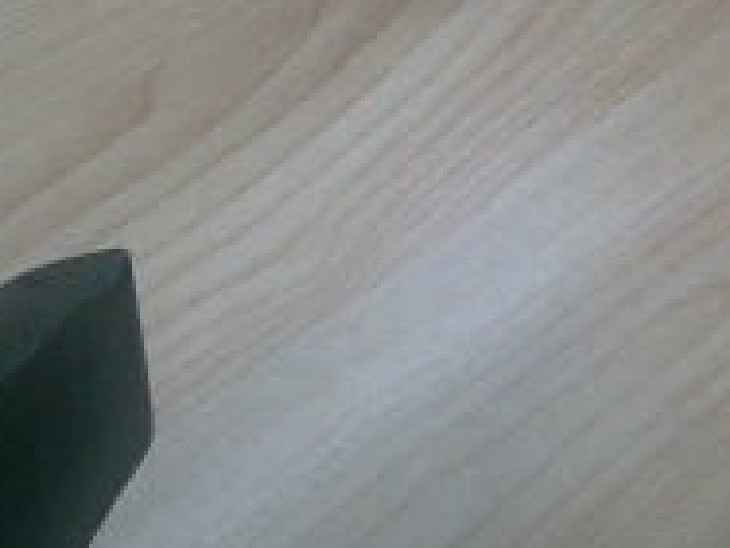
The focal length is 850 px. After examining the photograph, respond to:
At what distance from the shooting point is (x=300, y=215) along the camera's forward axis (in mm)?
180

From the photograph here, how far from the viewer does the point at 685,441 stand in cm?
14.0

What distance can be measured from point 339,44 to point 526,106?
0.164 ft

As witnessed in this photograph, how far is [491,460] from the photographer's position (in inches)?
5.60

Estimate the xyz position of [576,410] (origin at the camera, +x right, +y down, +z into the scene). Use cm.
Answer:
(3.8, 2.4, 14.6)

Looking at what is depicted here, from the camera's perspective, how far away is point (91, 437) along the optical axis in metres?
0.086

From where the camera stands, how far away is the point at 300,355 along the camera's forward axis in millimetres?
159

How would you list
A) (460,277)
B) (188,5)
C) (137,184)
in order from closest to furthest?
(460,277)
(137,184)
(188,5)

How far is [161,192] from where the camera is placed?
187 mm

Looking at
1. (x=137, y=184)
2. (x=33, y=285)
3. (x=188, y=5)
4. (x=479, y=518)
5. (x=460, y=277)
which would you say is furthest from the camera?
(x=188, y=5)

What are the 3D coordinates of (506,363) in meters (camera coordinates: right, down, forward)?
(0.026, 0.016, 0.153)

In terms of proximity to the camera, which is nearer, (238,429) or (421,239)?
(238,429)

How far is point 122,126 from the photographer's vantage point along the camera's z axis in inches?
7.90

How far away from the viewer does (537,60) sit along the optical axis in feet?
0.660

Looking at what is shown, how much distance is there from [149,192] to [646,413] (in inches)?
4.45

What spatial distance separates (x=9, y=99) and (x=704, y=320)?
0.165 meters

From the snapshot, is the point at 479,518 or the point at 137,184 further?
the point at 137,184

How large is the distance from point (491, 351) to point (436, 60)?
82 millimetres

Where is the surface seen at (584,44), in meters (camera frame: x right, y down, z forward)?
(0.054, -0.056, 0.203)

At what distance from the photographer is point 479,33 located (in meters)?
0.209

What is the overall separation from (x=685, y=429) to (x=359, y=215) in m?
0.078

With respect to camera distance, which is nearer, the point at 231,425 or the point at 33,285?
the point at 33,285
